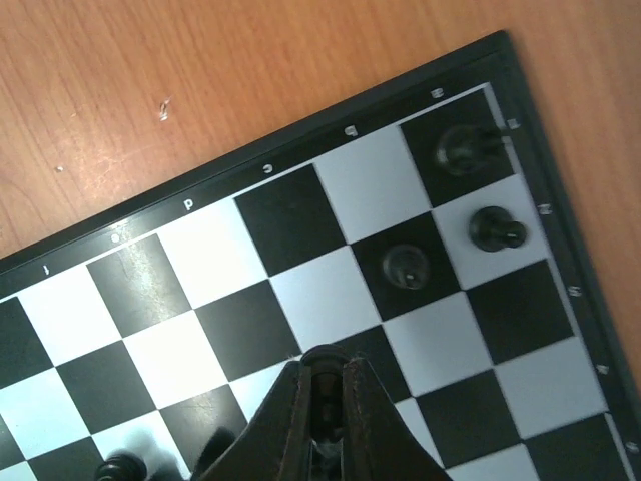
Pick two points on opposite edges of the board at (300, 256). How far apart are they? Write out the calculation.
Physical size ≈ 21.6 cm
Edge pixels: (8, 256), (587, 256)
Apparent size = 587 - 8 = 579 px
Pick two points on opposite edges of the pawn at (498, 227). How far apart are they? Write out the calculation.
Physical size ≈ 1.4 cm
Edge pixels: (498, 207), (498, 250)
Apparent size = 250 - 207 = 43 px
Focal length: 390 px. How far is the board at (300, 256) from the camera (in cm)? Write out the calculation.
Distance from the camera = focal length * physical size / apparent size = 390 * 21.6 / 579 = 14.5 cm
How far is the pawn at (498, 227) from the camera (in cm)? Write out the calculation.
Distance from the camera = focal length * physical size / apparent size = 390 * 1.4 / 43 = 12.7 cm
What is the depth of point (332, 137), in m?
0.14
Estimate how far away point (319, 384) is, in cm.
8.9
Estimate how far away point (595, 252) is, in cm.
15.2
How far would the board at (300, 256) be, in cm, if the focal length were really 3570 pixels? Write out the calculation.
Distance from the camera = focal length * physical size / apparent size = 3570 * 21.6 / 579 = 133.2 cm
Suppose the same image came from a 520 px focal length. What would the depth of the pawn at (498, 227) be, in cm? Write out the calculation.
Distance from the camera = focal length * physical size / apparent size = 520 * 1.4 / 43 = 16.9 cm
